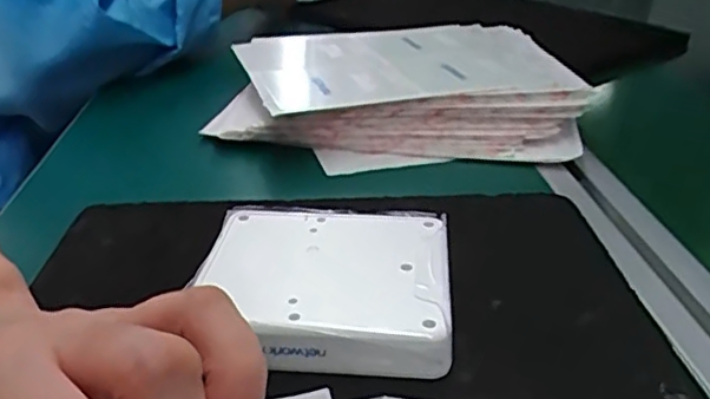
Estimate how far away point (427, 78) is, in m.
0.476
